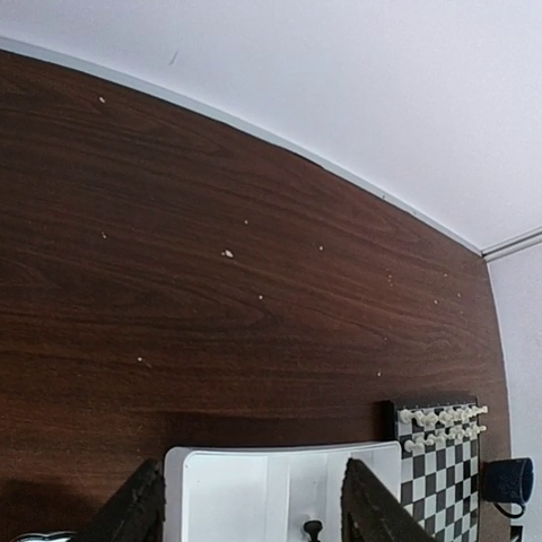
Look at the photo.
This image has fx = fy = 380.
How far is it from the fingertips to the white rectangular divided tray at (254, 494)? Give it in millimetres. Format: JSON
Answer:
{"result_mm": 263}
